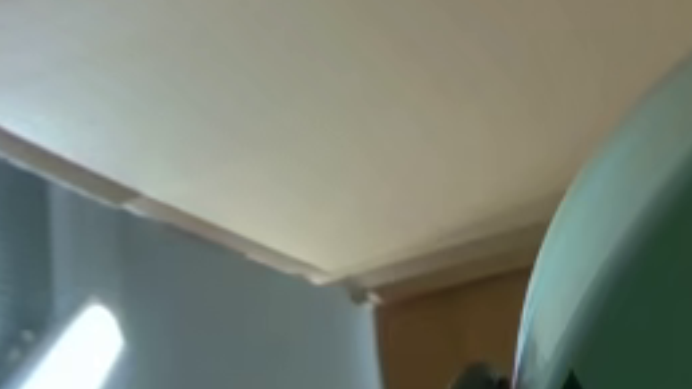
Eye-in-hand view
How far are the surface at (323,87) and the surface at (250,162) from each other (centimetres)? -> 16.5 centimetres
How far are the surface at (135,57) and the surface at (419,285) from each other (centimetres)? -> 70.2 centimetres
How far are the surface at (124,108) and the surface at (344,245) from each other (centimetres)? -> 49.7 centimetres
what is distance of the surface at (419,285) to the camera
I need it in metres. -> 1.362 metres
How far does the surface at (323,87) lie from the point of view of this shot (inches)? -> 34.3 inches
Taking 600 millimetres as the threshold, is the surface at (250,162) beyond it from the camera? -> Yes
